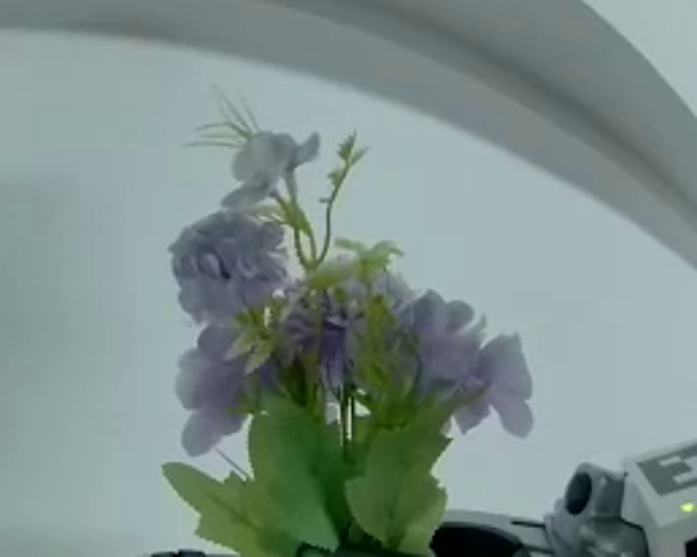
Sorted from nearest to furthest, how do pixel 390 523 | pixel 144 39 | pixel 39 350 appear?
pixel 390 523, pixel 39 350, pixel 144 39

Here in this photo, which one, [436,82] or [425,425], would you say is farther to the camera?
[436,82]

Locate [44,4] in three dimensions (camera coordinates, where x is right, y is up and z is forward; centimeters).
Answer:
(-26.8, 30.5, 31.4)

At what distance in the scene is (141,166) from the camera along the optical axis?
1.143 ft

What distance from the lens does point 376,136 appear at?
494mm

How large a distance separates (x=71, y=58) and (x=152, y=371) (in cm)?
32.2

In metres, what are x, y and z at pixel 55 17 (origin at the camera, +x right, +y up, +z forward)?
(-0.258, 0.286, 0.320)

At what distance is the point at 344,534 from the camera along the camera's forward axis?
5.68 inches

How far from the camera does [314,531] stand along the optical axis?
0.14 m

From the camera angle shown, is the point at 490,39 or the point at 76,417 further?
the point at 490,39

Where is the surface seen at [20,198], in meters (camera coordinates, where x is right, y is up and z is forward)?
(-0.271, 0.085, 0.278)

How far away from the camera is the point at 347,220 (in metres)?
0.46

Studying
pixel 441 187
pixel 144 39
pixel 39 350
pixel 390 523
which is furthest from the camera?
pixel 441 187

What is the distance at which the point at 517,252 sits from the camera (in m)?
0.59

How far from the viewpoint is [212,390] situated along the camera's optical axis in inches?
5.69

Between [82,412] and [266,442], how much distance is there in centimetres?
24.1

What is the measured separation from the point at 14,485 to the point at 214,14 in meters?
0.53

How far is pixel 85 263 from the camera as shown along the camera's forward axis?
0.996ft

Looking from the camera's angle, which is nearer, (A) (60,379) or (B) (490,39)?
(A) (60,379)

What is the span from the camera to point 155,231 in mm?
346

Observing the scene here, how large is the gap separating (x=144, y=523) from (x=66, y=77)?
44.1cm

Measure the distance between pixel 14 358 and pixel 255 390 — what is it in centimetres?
25.8

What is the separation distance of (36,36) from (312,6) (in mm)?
313
